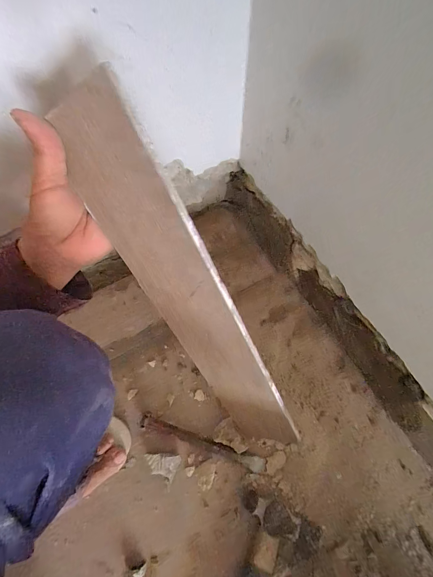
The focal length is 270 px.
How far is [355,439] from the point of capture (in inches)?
17.30

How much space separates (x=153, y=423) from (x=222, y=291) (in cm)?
31.0

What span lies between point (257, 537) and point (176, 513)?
4.76 inches

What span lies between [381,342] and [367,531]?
271mm

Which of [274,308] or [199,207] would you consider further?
[199,207]

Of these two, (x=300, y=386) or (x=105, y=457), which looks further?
(x=300, y=386)

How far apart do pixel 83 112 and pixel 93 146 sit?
0.92 inches

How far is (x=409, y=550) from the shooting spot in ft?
1.249

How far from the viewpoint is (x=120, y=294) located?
552mm

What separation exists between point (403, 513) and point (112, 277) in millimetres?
633

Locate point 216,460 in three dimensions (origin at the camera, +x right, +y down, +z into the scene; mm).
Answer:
(0, 270, 428)

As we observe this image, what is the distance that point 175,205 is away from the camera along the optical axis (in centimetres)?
22.2

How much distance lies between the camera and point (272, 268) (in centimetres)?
57.2

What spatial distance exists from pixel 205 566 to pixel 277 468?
0.159m

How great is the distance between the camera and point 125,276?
1.873 feet

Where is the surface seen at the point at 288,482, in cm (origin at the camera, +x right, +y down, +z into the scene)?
(11.0, 29.7, 41.7)

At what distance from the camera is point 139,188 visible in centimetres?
22.5

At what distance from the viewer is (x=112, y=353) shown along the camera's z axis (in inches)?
19.71

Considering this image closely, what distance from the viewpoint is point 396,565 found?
37.3 centimetres

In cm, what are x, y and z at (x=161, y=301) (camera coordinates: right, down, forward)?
(-6.2, 1.5, 30.5)

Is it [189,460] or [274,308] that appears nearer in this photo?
[189,460]
